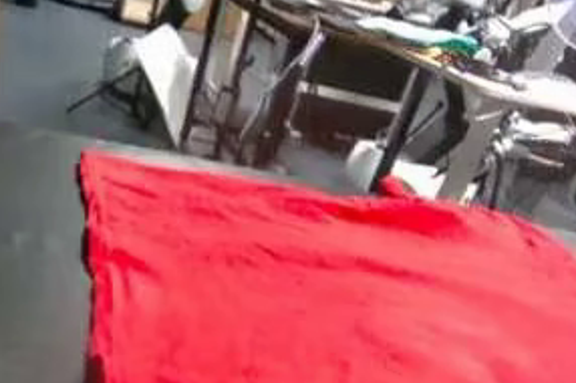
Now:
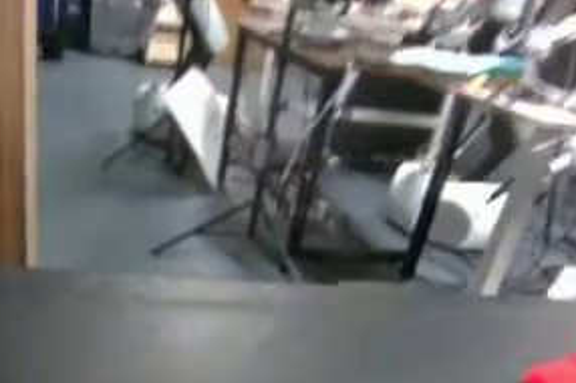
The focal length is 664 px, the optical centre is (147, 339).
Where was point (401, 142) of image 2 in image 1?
[362, 125]
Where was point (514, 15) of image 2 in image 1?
[477, 4]
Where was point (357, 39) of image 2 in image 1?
[328, 8]
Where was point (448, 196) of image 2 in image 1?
[397, 173]
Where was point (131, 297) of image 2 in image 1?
[70, 149]
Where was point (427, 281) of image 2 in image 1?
hidden
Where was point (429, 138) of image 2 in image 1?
[388, 122]
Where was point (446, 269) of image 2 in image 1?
hidden
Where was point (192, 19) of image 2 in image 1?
out of view
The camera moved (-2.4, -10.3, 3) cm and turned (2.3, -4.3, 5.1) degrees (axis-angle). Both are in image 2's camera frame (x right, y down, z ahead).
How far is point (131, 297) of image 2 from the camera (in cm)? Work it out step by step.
Match in image 1: (70, 149)
Lens distortion: small
With the camera's turn undone = (70, 149) rotated by (-2.3, 4.3, -5.1) degrees = (106, 184)
Disparity in y = 184 − 297 = -113 px
Pixels from centre = 184 − 339 = -155 px
Depth = (focal length × move down − pixels from centre × move ahead) / disparity = (664 × (-10.3) − (-155) × 3) / (-113) = (-6839.2 − (-465)) / (-113) = -6374.2 / (-113) = 56.4 cm
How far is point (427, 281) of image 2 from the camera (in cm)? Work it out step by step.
Match in image 1: hidden, so can't triangulate
Estimated depth ≈ 246.5 cm
